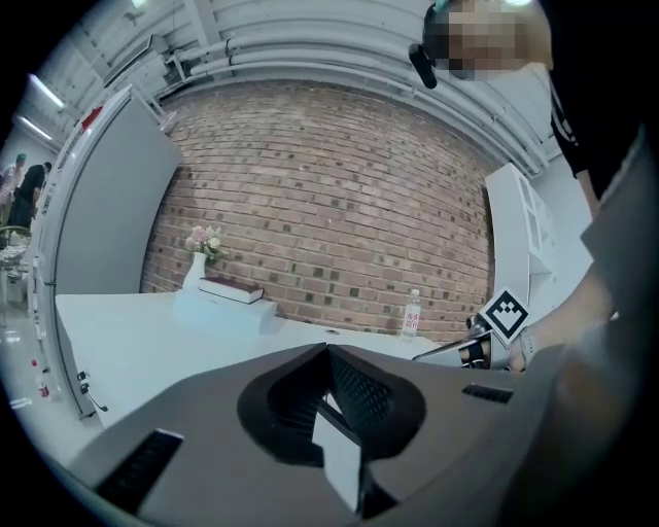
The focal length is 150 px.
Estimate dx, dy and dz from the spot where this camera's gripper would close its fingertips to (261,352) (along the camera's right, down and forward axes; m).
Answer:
(-0.172, 0.165, 0.216)

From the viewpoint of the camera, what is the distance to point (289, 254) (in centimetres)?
69.9

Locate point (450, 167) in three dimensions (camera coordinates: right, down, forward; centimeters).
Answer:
(89.2, -70.1, 86.3)

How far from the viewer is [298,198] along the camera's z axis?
0.732 metres

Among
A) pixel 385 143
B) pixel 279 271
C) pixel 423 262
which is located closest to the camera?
pixel 279 271

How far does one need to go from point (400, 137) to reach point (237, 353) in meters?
1.392

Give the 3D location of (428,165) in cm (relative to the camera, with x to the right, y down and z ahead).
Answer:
(67.0, -65.5, 83.9)

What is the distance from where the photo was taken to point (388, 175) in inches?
31.26

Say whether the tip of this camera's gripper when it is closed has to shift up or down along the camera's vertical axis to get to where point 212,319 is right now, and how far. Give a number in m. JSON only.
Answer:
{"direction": "down", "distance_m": 0.124}

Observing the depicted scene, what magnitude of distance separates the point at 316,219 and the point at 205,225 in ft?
1.932

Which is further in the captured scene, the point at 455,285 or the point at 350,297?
the point at 455,285

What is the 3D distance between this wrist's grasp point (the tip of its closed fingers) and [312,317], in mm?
606

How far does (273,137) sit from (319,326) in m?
1.088

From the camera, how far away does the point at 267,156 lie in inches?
29.29

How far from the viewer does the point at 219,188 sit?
2.305ft

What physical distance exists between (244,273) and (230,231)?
0.747ft

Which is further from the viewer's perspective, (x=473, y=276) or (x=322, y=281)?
(x=473, y=276)

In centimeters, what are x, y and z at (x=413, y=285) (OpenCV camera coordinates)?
(43.2, 12.0, 73.6)

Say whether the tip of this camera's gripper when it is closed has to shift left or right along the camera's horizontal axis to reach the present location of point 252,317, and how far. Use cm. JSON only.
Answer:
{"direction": "left", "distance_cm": 23.5}

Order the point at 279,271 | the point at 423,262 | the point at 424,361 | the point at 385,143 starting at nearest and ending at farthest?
the point at 424,361
the point at 279,271
the point at 423,262
the point at 385,143

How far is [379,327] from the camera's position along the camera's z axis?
697mm

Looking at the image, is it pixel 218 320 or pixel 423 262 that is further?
pixel 423 262

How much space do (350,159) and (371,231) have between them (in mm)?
444

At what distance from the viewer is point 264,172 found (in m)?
0.732

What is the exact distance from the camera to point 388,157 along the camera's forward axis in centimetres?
81.0

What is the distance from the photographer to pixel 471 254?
0.796 m

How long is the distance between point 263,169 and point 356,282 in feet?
2.542
